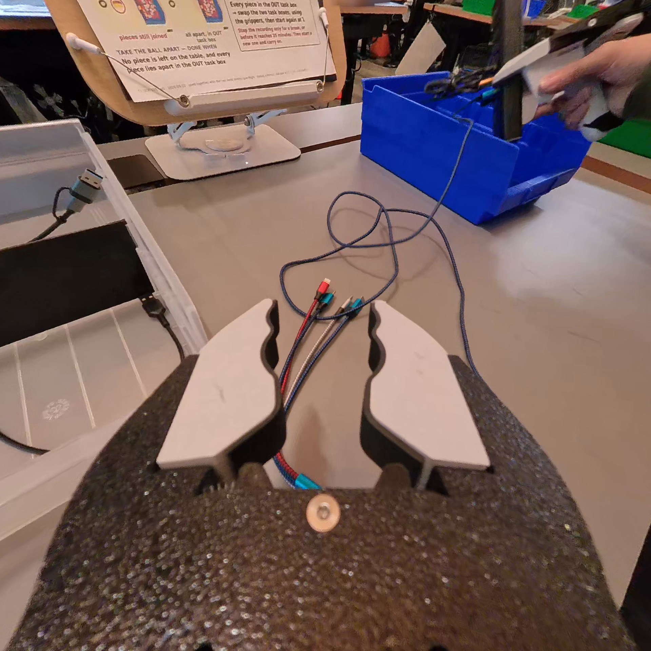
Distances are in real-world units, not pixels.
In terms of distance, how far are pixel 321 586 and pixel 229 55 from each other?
0.458 m

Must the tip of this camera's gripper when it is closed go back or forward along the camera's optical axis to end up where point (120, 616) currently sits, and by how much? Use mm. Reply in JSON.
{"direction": "back", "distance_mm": 105}

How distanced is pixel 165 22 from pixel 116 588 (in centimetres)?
43.9

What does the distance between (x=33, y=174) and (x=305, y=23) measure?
370mm

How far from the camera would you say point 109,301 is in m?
0.245

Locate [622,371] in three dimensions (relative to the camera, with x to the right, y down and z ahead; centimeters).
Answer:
(27.8, 4.3, 25.6)

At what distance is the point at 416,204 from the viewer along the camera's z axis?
41.1 cm

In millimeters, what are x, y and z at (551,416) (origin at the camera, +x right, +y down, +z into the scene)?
(185, 74, 224)

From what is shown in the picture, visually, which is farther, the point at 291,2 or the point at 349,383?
the point at 291,2

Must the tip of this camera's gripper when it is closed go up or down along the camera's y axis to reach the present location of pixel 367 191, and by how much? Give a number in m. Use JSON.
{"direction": "up", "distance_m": 0.198}

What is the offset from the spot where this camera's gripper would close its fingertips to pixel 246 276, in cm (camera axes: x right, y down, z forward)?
(-8.4, -4.2, 15.0)

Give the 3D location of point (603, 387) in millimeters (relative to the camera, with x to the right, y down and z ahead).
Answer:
(248, 55, 244)

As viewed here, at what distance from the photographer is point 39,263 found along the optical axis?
19.4cm

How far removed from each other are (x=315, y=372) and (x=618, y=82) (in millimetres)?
466

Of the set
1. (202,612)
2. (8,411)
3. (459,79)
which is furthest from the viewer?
(459,79)

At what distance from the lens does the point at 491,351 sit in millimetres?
259

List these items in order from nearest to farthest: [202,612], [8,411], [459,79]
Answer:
[202,612] → [8,411] → [459,79]

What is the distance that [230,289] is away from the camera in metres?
0.281

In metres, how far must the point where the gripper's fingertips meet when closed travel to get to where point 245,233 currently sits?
0.240

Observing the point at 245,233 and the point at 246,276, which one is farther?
the point at 245,233

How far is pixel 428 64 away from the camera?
2.696 metres

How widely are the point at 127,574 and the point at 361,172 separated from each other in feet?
1.713

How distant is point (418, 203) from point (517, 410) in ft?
1.049

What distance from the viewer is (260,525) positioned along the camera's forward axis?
0.155 feet

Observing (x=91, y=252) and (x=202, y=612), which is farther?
(x=91, y=252)

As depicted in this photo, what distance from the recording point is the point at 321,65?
1.254 ft

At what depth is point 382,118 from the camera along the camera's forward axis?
0.428 meters
